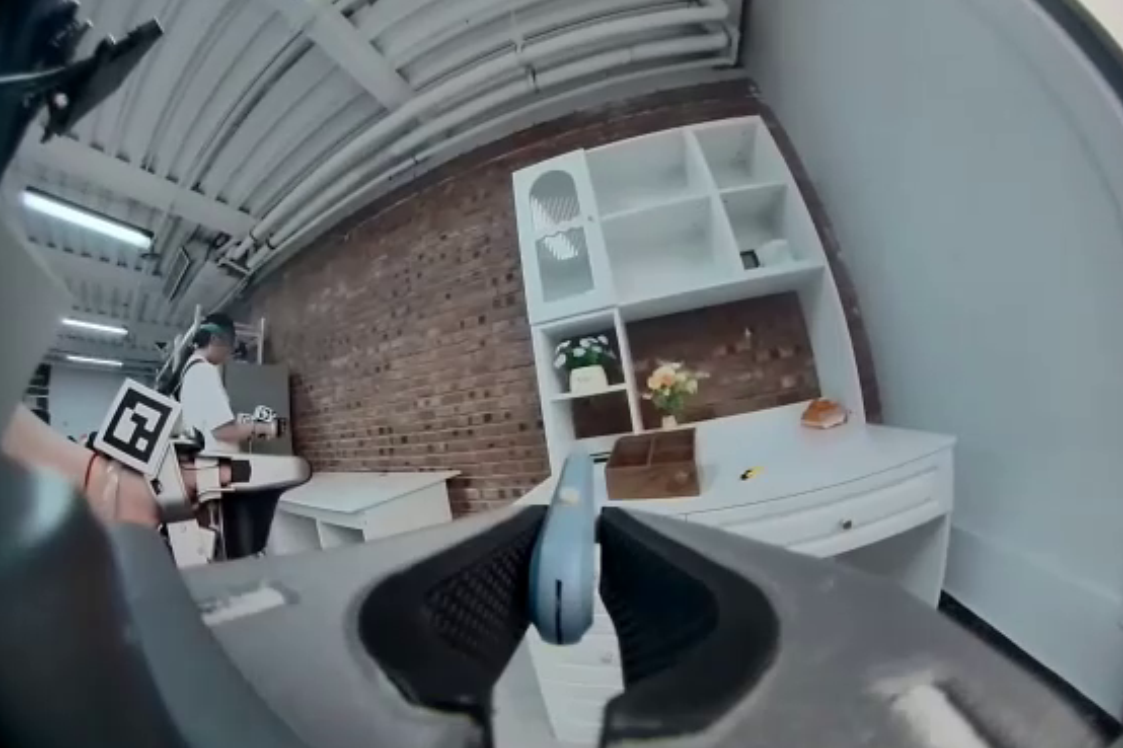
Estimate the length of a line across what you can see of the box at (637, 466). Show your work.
Actual size ≈ 18.0 cm
Edges: (607, 469), (694, 462)
Size in pixels = √((694 − 607)² + (469 − 462)²) = 87 px
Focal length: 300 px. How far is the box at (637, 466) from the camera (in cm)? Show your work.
Depth = focal length × actual size / size in pixels = 300 × 18.0 / 87 = 62.1 cm
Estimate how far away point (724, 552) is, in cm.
6.6
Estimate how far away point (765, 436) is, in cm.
91.2
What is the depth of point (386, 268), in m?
1.659
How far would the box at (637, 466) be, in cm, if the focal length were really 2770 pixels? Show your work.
Depth = focal length × actual size / size in pixels = 2770 × 18.0 / 87 = 573.1 cm
